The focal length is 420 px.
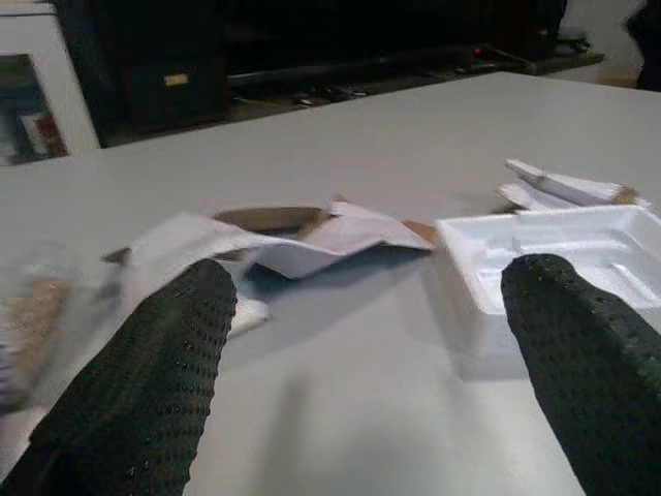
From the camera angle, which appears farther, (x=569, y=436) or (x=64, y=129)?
(x=64, y=129)

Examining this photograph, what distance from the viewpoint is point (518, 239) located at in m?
0.296

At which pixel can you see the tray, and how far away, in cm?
(558, 243), 29.7 cm

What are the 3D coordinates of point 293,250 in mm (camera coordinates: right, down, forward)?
(-26, 3, 252)

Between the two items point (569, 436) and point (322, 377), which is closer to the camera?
point (569, 436)

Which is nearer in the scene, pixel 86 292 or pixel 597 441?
pixel 597 441

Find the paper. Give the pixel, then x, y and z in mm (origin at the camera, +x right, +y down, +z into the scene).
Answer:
(310,254), at (-16, 5, 258)

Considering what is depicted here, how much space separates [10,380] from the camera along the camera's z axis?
0.210 meters

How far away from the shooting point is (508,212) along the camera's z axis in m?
0.384

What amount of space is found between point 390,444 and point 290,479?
47mm

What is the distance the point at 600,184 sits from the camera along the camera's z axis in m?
0.343

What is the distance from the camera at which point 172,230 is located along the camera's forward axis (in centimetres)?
27.8

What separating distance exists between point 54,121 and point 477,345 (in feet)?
3.232

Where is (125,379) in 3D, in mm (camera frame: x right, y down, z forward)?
(-30, 19, 60)

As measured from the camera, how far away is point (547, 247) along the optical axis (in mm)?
294

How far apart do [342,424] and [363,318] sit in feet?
0.248

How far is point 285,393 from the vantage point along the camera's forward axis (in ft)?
0.717

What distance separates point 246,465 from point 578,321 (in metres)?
0.163

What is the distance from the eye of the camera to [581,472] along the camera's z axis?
0.234ft
